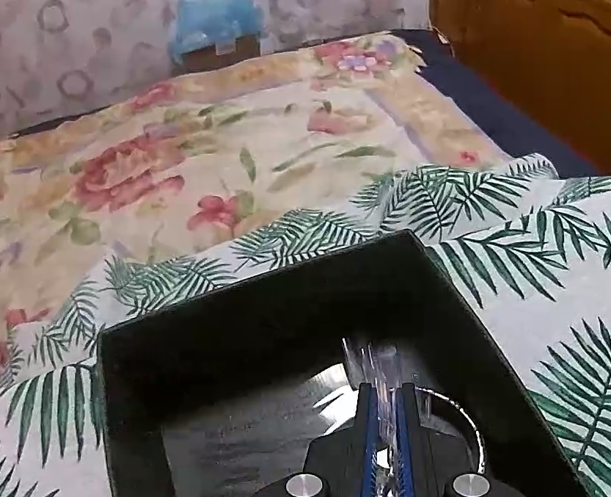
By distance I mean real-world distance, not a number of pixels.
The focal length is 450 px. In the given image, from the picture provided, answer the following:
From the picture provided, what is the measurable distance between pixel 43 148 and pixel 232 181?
63.1cm

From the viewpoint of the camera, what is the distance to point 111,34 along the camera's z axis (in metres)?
1.59

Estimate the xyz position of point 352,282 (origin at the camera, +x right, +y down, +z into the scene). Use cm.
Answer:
(1.8, 1.3, 17.4)

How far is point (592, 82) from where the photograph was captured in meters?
1.14

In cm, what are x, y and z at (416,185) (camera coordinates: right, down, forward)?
(13.8, -8.1, 55.6)

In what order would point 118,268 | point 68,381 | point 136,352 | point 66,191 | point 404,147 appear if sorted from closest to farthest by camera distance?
point 136,352 → point 68,381 → point 118,268 → point 404,147 → point 66,191

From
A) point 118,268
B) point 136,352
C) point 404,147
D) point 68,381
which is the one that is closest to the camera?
point 136,352

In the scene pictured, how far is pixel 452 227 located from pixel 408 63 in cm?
80.8

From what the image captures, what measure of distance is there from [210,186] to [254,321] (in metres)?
0.68

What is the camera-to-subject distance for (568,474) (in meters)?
0.10

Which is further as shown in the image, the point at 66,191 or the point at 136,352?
the point at 66,191

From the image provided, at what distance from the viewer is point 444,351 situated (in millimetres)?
162

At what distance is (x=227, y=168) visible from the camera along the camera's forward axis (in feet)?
2.81

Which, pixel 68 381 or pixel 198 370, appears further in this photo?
pixel 68 381

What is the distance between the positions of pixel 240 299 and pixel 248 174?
68.7cm

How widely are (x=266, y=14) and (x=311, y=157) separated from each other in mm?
1230

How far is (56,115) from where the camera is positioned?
170.2 centimetres

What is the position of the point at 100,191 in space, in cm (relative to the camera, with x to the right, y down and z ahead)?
(-42.8, -12.1, 86.6)

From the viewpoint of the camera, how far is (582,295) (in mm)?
207

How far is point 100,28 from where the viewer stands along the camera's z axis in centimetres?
155.5

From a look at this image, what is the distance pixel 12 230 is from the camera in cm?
82.4

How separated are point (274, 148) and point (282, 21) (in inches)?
46.37

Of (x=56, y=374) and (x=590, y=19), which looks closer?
(x=56, y=374)
